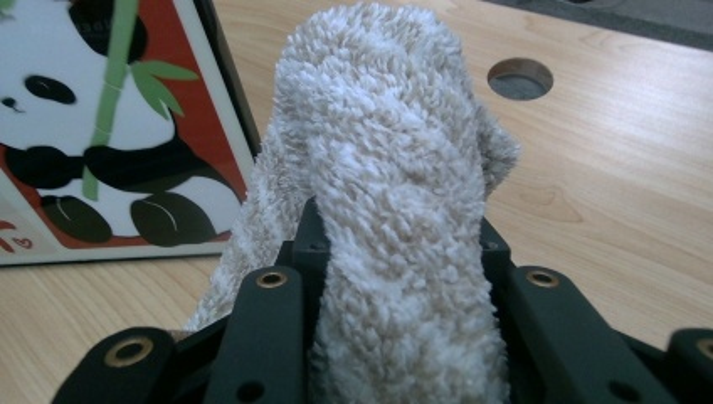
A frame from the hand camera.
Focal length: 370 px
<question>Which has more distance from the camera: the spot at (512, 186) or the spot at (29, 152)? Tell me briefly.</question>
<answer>the spot at (512, 186)</answer>
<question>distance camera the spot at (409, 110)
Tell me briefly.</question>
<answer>The depth is 0.085 m.</answer>
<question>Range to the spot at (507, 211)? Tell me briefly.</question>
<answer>Close to 0.233 m.</answer>
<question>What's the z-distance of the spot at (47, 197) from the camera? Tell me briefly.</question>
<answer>Close to 0.214 m.</answer>
